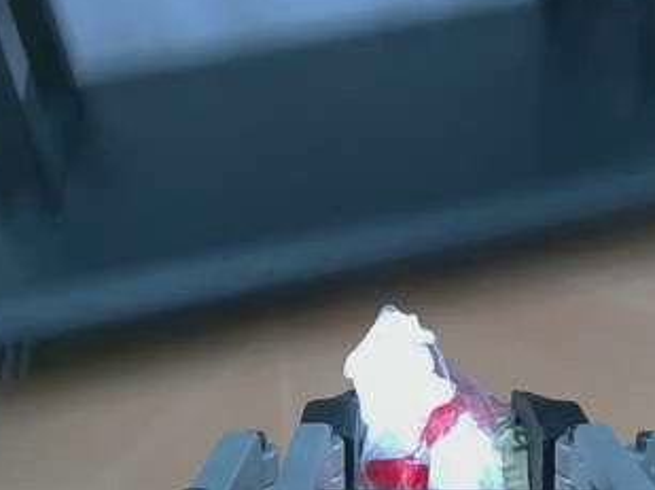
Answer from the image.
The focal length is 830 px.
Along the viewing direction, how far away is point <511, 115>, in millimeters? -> 676 mm
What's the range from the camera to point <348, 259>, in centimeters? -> 55.7 cm
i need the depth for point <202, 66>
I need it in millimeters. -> 865 mm
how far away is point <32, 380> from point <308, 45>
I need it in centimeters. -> 44.1 cm
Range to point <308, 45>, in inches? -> 34.4 in
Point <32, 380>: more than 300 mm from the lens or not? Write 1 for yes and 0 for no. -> 1
